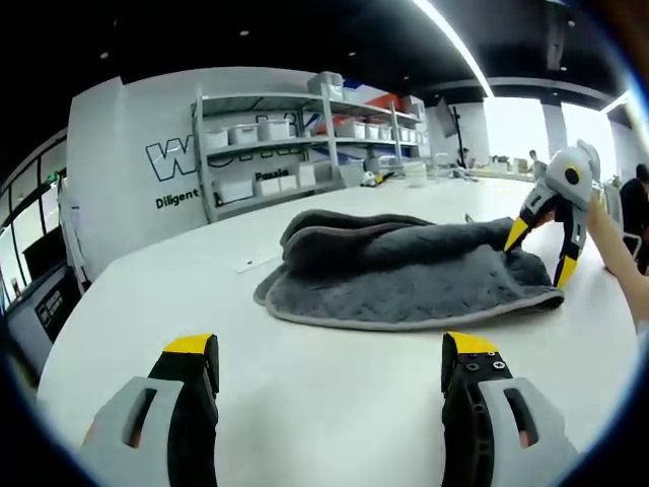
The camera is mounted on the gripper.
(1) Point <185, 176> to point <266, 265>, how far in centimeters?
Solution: My estimate is 228 cm.
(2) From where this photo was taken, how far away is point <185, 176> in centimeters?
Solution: Somewhere near 190 cm.
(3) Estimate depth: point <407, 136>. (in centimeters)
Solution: It's roughly 352 cm from the lens.
